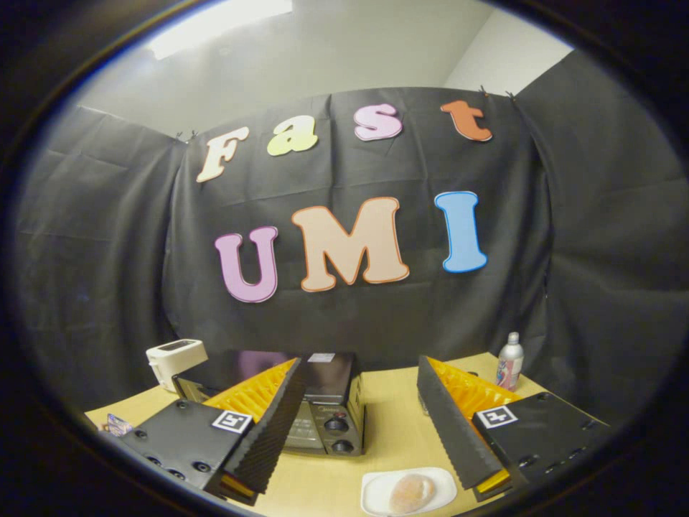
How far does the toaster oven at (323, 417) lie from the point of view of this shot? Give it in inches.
About 10.2 inches
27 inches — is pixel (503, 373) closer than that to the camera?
Yes
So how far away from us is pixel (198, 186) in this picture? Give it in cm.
About 93.3 centimeters
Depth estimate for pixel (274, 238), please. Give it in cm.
About 80.3 centimeters
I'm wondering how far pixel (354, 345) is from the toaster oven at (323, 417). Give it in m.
About 0.495 meters
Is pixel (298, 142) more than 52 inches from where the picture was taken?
No
